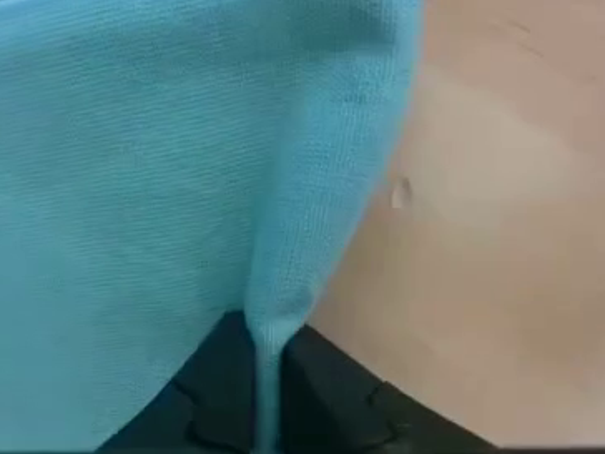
### Locate a teal cloth with one point. It may not be in the frame, in which case answer "n/a".
(x=265, y=315)

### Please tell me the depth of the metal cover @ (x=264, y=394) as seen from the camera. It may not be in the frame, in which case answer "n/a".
n/a

### What is the distance between the camera and the point at (x=348, y=283)?
about 100 millimetres

### If you stretched a string from the point at (x=434, y=65) straight to the point at (x=565, y=240), how long would it be?
about 38 millimetres

